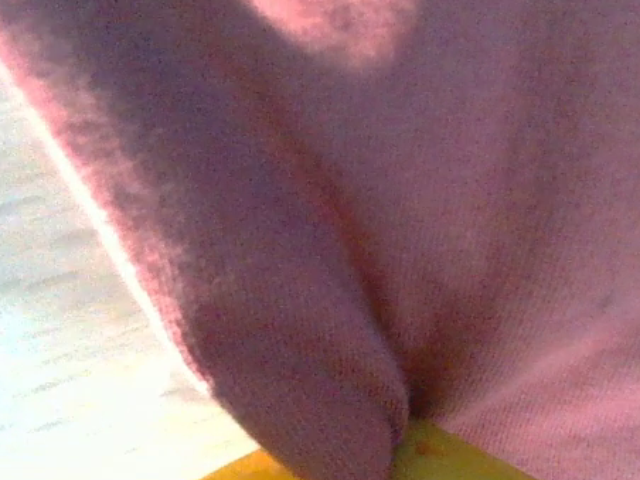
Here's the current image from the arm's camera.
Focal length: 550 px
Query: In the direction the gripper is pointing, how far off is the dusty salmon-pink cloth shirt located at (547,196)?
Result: 0.014 m
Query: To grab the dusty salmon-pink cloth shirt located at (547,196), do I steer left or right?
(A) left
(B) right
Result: (B)
